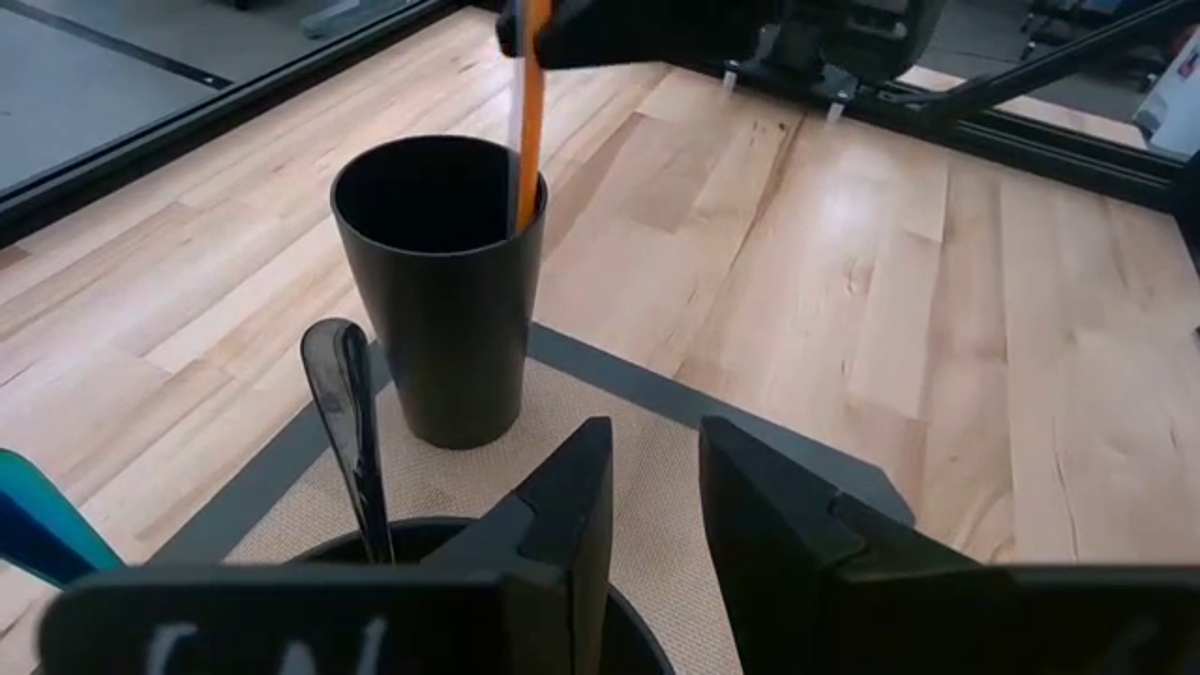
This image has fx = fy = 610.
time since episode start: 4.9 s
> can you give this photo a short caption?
A robot gripper hovers over a place setting while another arm holds something orange in a dark cup.
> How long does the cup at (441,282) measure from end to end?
That's around 138 mm.
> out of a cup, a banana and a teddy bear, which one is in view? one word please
cup
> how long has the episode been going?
4.9 s
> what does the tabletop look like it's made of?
light wood planks
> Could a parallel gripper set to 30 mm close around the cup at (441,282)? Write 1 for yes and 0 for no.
0
